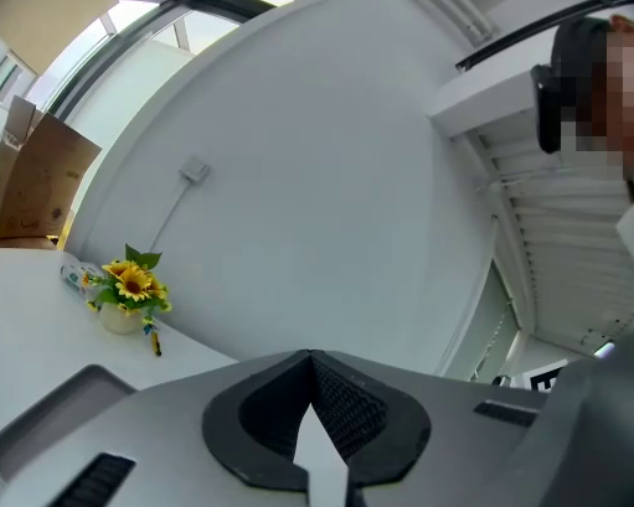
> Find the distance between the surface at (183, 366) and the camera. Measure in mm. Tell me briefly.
About 364 mm from the camera.
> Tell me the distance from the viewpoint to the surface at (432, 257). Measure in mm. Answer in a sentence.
It's roughly 1030 mm from the lens.
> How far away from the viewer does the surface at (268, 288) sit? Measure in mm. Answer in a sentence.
The camera is 688 mm from the surface at (268, 288).
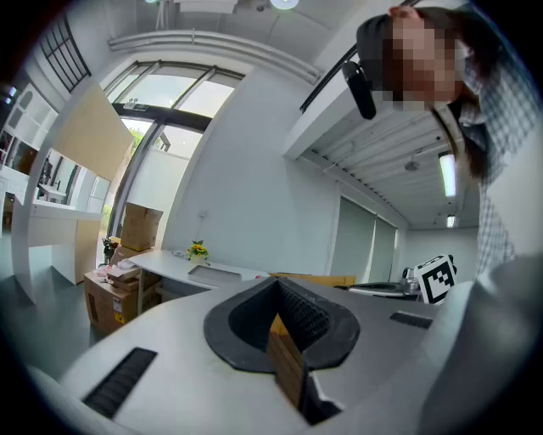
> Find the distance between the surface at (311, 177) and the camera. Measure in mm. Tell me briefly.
About 1989 mm from the camera.
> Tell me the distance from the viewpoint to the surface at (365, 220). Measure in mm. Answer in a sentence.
It's roughly 2724 mm from the lens.
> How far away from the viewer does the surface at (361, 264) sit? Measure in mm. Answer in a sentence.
The camera is 2569 mm from the surface at (361, 264).
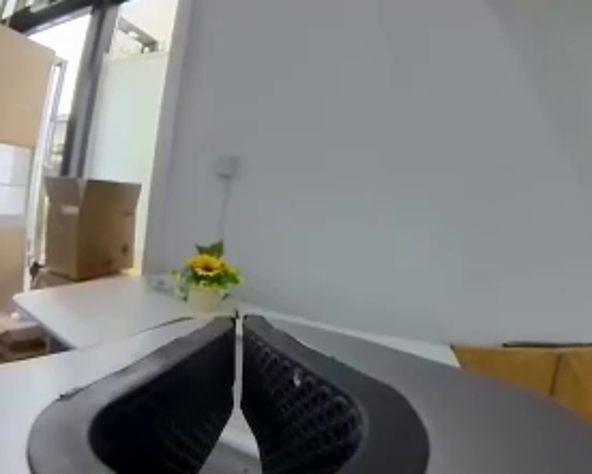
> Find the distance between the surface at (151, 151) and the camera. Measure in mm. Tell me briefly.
About 1729 mm from the camera.
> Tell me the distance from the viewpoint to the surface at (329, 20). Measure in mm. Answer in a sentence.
It's roughly 1086 mm from the lens.
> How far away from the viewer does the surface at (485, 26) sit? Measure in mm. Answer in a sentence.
The camera is 949 mm from the surface at (485, 26).
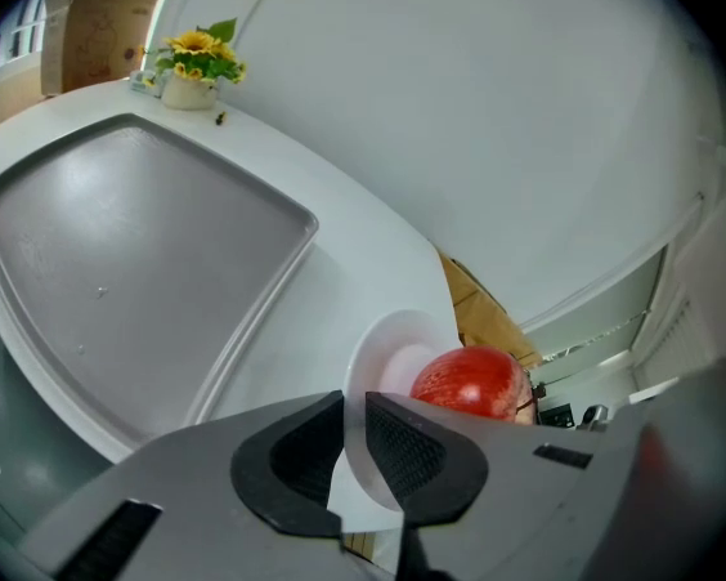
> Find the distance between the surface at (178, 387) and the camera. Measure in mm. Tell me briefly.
About 82 mm from the camera.
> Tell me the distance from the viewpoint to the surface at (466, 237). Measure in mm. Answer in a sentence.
It's roughly 711 mm from the lens.
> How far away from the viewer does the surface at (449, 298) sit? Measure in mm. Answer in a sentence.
The camera is 429 mm from the surface at (449, 298).
